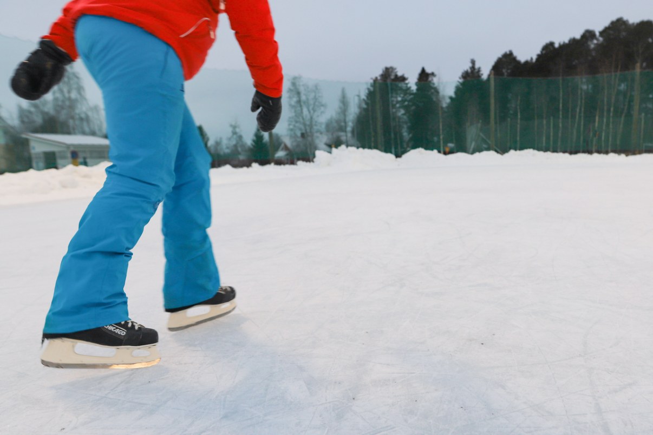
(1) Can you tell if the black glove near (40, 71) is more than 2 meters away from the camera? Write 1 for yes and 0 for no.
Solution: 0
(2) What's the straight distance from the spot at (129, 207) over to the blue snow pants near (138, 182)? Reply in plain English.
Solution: The 3D distance between the spot at (129, 207) and the blue snow pants near (138, 182) comes to 0.07 meters.
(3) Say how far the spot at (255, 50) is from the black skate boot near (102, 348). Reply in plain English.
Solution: The distance of the spot at (255, 50) from the black skate boot near (102, 348) is about 0.90 meters.
